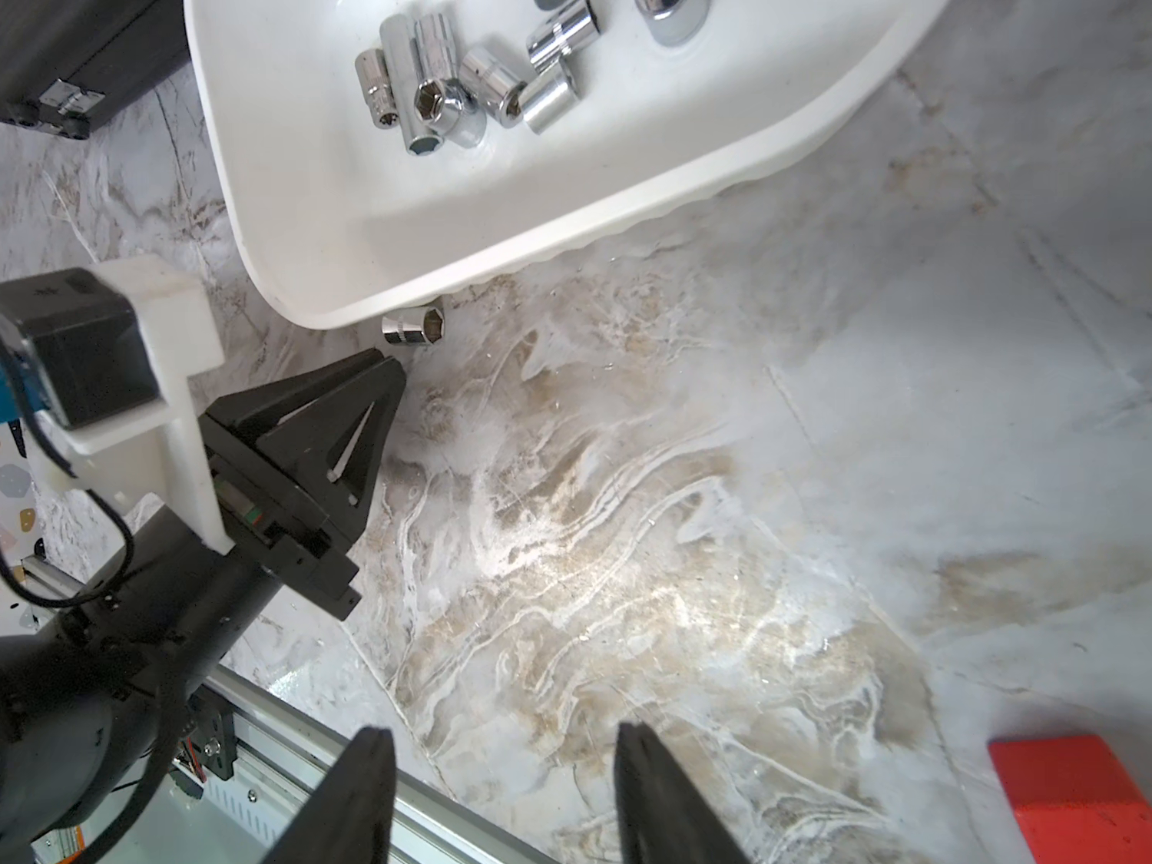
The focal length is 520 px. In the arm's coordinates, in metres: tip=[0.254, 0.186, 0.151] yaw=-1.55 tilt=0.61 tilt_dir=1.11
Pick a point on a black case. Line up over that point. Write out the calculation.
Black case: pixel (59, 62)
Where the gripper would land: (688, 534)
Gap right in the picture ≈ -0.341 m
Gap up in the picture ≈ 0.213 m
Picture right, in the arm's axes = (cos(yaw), sin(yaw)) = (cos(-1.55), sin(-1.55)) = (0.021, -1.000)
Picture up, in the arm's axes = (-sin(yaw), cos(yaw)) = (1.000, 0.021)
Move = gap right * picture right + gap up * picture up = -0.341 * (0.021, -1.000) + 0.213 * (1.000, 0.021) = (0.206, 0.345) m
Target = tip + move = (0.254, 0.186) + (0.206, 0.345) = (0.460, 0.531) m
Distance to move = sqrt(0.206^2 + 0.345^2) = 0.402 m
Lined up before moving (within 0.02 m)? 0.402 >= 0.02, so no
